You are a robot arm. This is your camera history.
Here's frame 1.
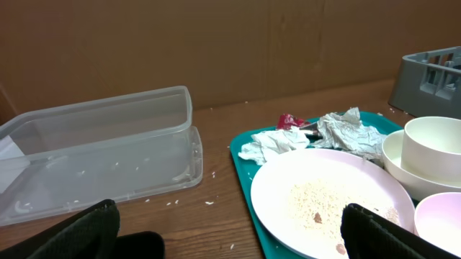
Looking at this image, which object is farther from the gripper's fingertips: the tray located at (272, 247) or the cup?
cup
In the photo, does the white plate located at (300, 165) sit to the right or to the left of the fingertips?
right
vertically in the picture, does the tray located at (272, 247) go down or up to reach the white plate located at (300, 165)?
up
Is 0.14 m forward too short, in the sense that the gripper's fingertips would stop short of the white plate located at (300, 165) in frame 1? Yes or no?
yes
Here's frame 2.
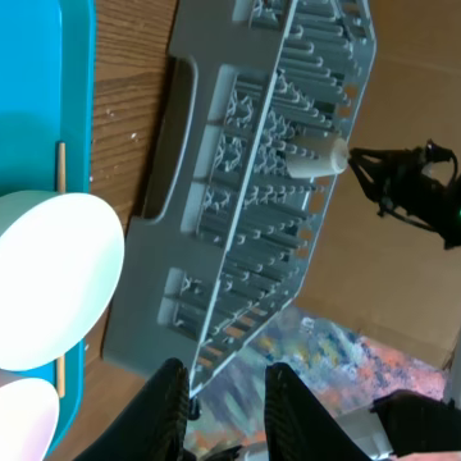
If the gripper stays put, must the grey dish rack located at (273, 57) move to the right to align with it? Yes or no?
no
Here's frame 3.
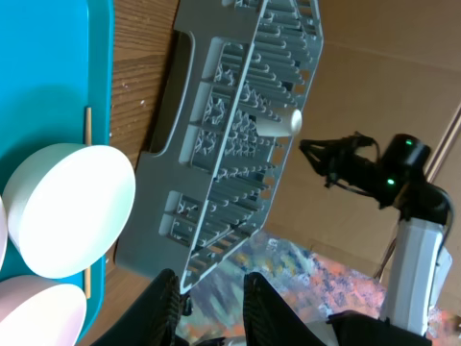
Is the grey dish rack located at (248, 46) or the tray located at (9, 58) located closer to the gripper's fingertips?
tray
